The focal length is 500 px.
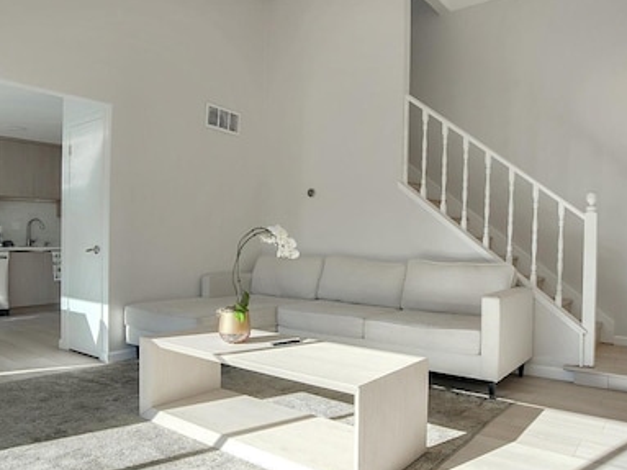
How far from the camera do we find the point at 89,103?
4119mm

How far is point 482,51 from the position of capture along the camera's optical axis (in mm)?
5173

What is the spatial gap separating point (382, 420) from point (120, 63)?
3.56 meters

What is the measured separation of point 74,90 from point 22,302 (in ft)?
12.7

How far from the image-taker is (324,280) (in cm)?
446

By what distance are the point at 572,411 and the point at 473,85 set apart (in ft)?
11.6

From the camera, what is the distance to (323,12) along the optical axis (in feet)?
16.1

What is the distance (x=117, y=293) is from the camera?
4078 millimetres

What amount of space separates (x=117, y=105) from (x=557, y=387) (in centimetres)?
394

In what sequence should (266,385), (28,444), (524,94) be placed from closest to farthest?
1. (28,444)
2. (266,385)
3. (524,94)

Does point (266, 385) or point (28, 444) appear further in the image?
point (266, 385)

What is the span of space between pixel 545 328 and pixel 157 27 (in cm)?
402

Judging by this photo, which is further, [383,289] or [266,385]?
[383,289]

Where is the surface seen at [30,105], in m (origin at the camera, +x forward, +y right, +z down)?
(5.18, -2.91, -1.33)

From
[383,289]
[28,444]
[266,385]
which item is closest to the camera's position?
[28,444]

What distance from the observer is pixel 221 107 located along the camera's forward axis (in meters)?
4.89

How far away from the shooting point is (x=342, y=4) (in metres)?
4.79

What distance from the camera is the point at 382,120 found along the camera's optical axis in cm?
453

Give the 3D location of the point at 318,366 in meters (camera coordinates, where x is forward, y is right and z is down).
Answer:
(2.18, 0.02, 0.58)

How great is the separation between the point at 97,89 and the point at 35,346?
2368mm

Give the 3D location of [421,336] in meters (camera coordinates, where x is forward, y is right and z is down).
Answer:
(3.30, 0.73, 0.68)

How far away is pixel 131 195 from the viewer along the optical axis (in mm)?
4159

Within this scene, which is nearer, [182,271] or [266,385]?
[266,385]
